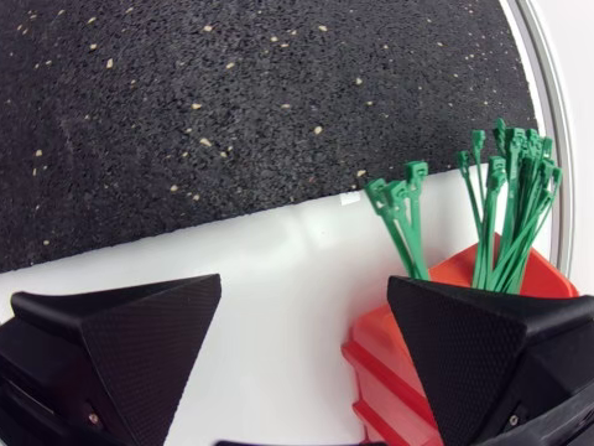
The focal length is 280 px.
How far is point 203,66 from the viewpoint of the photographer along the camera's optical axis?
0.131m

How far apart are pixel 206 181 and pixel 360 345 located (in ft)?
0.466

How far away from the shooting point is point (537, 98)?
0.923ft

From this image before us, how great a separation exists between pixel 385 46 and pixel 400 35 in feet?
0.075

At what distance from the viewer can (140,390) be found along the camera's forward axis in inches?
2.08

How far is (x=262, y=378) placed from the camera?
17.9cm

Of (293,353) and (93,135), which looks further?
(293,353)

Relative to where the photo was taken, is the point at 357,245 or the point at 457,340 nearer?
the point at 457,340

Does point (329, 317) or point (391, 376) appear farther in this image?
point (329, 317)

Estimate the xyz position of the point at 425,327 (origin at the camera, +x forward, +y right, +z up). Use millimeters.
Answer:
(75, 38, -32)

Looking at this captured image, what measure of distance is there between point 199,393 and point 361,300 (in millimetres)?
137

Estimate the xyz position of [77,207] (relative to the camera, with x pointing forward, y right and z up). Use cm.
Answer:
(11.7, -11.8, 0.6)

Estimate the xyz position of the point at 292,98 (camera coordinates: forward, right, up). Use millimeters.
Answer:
(150, -3, 71)

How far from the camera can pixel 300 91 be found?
15.1 centimetres

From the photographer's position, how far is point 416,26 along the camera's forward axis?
0.574ft

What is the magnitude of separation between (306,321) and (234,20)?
19.8 cm

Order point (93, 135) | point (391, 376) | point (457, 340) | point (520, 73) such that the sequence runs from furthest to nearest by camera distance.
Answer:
point (520, 73) > point (391, 376) > point (93, 135) > point (457, 340)

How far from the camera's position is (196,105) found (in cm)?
13.4

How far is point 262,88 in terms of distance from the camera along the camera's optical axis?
0.144m

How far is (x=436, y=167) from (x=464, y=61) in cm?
12.0

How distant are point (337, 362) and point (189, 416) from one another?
0.122 m

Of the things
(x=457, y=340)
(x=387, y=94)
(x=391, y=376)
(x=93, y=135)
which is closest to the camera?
(x=457, y=340)

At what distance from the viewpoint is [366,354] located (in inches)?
6.49
